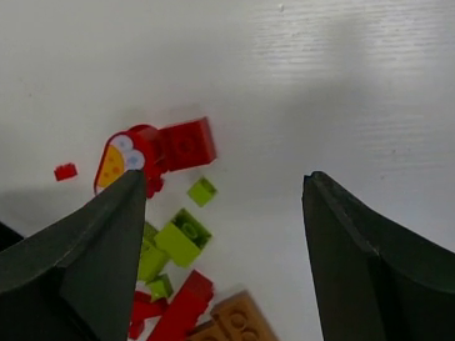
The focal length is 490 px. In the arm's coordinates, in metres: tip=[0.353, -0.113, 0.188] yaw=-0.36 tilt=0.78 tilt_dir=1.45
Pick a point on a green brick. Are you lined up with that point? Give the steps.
Green brick: at (183, 239)
Going straight down, the gripper lands at: (294, 107)
Gap right in the picture ≈ -0.075 m
Gap up in the picture ≈ -0.091 m
Picture right, in the arm's axes = (cos(yaw), sin(yaw)) = (cos(-0.36), sin(-0.36)) = (0.936, -0.352)
Picture up, in the arm's axes = (-sin(yaw), cos(yaw)) = (0.352, 0.936)
Move = gap right × picture right + gap up × picture up = -0.075 × (0.936, -0.352) + (-0.091) × (0.352, 0.936) = (-0.102, -0.059) m
Target = tip + move = (0.353, -0.113) + (-0.102, -0.059) = (0.251, -0.172) m
Length of the move = √((-0.102)² + (-0.059)²) = 0.118 m
Lined up (within 0.02 m)? 0.118 ≥ 0.02, so no
